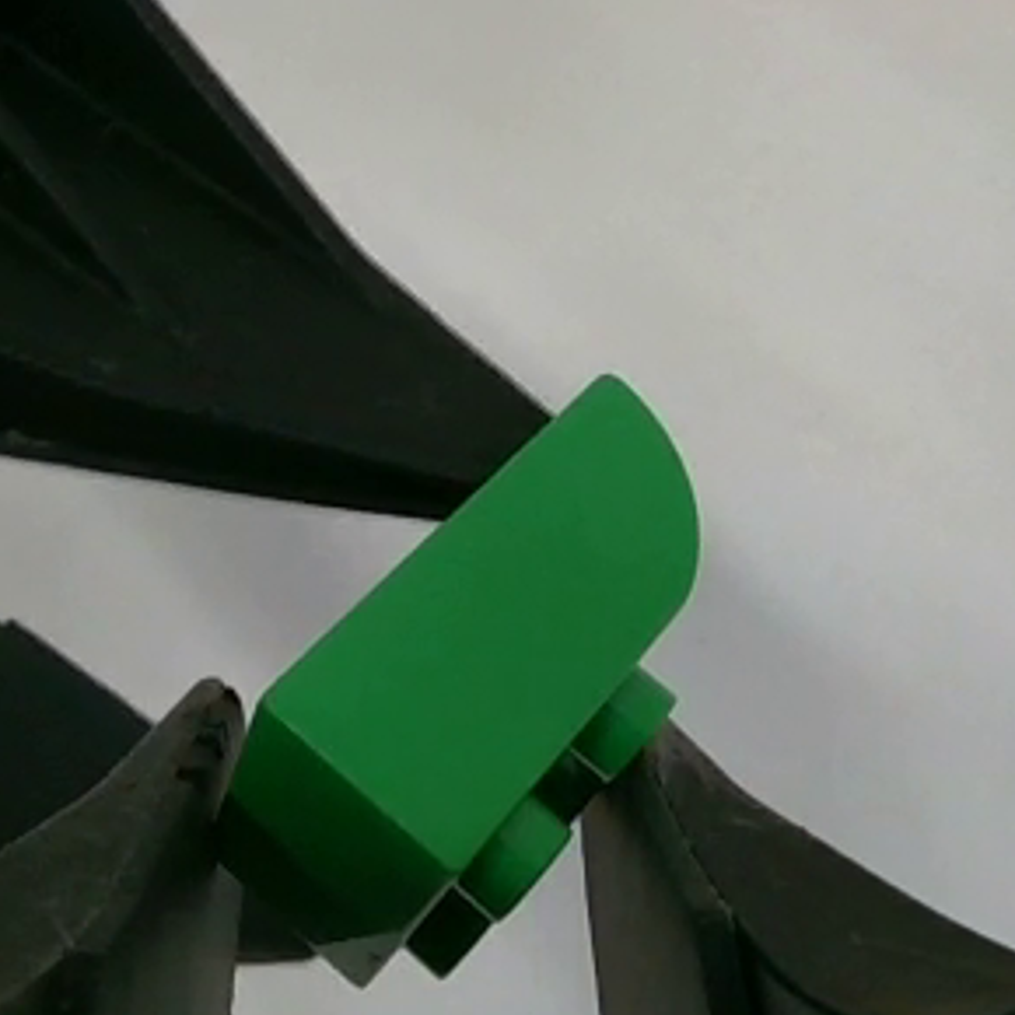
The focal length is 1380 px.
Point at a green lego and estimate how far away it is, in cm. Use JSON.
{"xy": [470, 670], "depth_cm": 10.5}
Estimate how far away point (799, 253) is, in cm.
39.1
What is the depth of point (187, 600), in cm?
47.1
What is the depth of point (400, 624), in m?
0.11
